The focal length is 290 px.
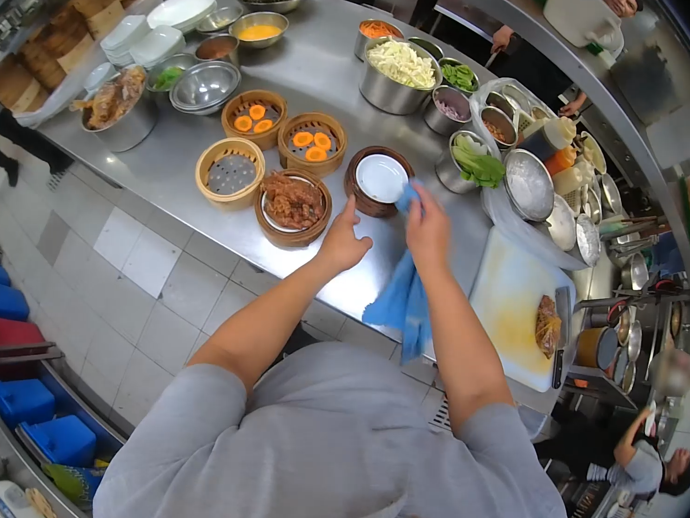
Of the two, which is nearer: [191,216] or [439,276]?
[439,276]

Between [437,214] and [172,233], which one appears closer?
[437,214]

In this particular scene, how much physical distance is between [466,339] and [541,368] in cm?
46.2

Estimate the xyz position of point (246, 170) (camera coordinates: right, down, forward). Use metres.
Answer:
(-0.201, -0.185, 0.545)

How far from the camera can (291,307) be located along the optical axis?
0.425 metres

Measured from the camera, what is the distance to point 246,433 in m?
0.206

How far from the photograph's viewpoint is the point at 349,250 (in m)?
0.494

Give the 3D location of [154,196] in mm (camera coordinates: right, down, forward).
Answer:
(-456, -156, 567)

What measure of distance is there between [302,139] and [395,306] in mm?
403

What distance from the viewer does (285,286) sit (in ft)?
1.423

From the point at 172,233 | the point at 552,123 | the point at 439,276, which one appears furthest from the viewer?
the point at 172,233

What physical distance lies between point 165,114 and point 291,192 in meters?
0.470

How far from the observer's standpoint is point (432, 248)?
458mm

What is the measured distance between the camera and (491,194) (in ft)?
2.013

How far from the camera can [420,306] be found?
566 millimetres

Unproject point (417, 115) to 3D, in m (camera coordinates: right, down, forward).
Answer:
(0.210, -0.401, 0.711)

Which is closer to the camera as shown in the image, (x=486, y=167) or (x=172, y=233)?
(x=486, y=167)

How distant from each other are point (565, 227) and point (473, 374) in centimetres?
60.0

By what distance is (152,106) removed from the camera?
55.7 cm

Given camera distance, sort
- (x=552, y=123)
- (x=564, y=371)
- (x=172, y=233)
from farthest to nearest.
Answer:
(x=172, y=233)
(x=564, y=371)
(x=552, y=123)

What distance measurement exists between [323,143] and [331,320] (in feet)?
3.412

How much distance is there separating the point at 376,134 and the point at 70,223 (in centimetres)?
201.7

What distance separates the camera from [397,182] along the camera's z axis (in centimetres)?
57.7
